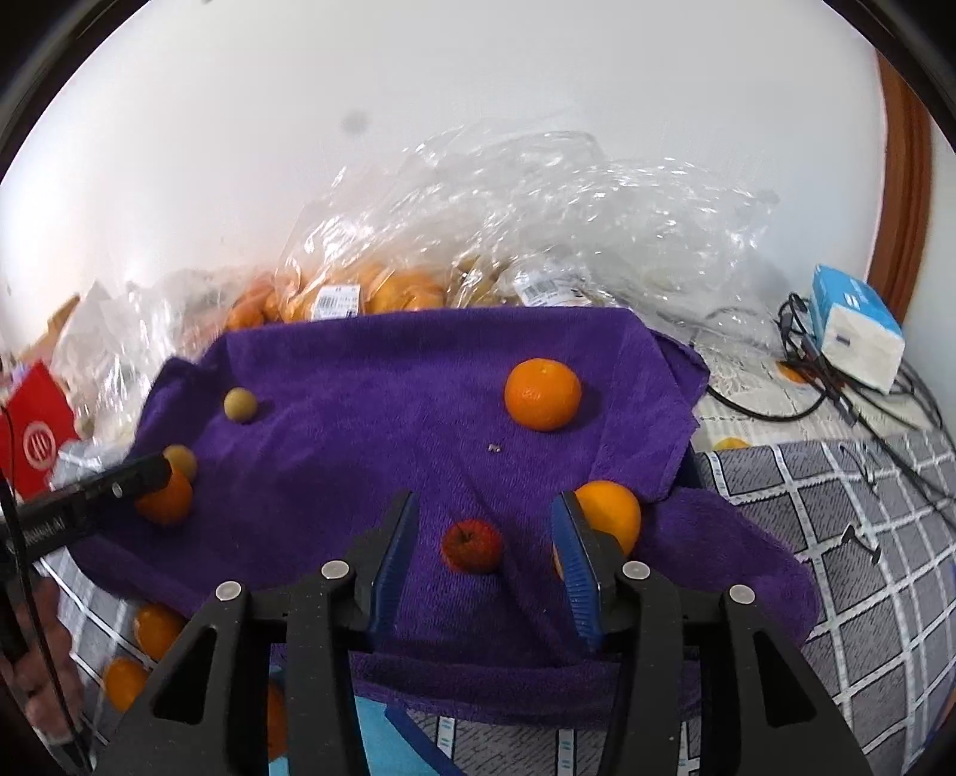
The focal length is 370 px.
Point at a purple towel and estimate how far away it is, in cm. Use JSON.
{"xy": [370, 407], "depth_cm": 21.7}
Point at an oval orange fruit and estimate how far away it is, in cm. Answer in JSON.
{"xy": [542, 391], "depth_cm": 17.8}
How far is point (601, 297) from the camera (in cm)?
23.7
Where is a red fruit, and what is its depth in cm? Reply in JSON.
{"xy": [472, 542], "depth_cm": 12.8}
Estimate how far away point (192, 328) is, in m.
0.26
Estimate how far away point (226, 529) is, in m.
0.15
